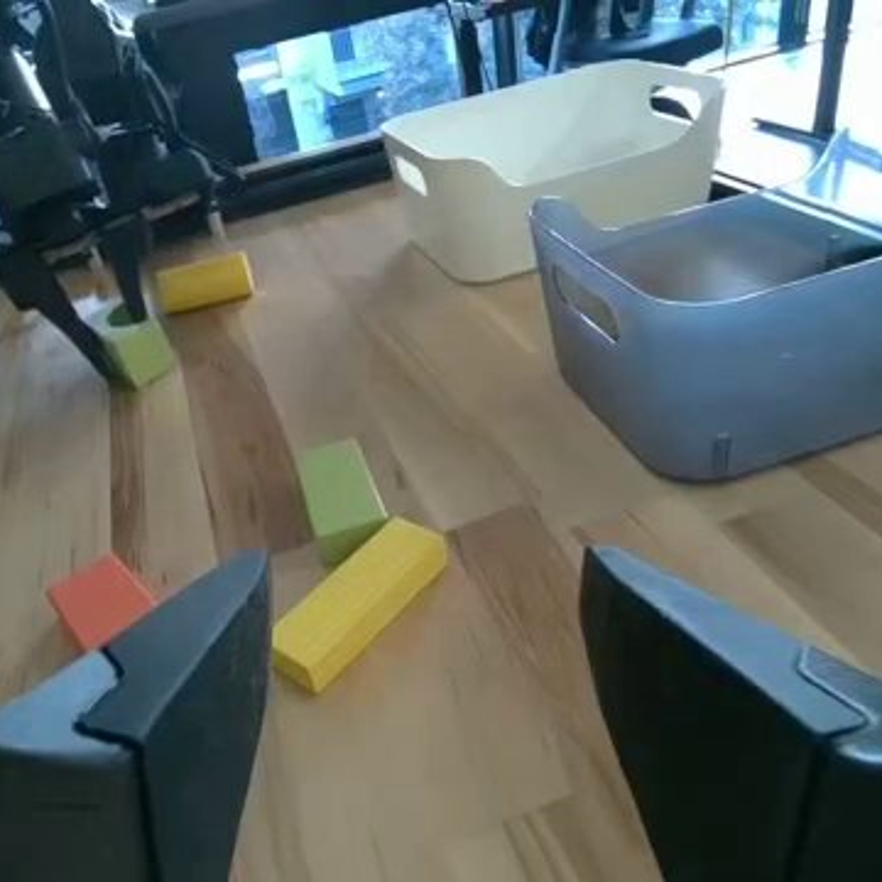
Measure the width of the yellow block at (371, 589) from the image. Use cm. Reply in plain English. The real width of the yellow block at (371, 589) is roughly 2.6 cm.
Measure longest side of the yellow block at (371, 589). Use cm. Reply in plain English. The real-world length of the yellow block at (371, 589) comes to approximately 7.5 cm.
